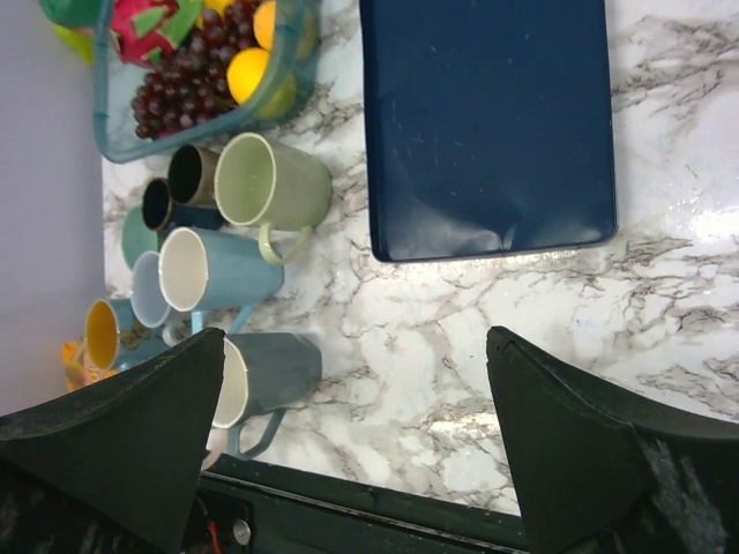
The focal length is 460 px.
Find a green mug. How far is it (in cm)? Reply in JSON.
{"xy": [249, 193], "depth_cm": 47.1}
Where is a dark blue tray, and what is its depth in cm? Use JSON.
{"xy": [489, 91], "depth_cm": 38.3}
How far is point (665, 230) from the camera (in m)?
0.311
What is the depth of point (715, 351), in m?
0.294
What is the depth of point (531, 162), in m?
0.361
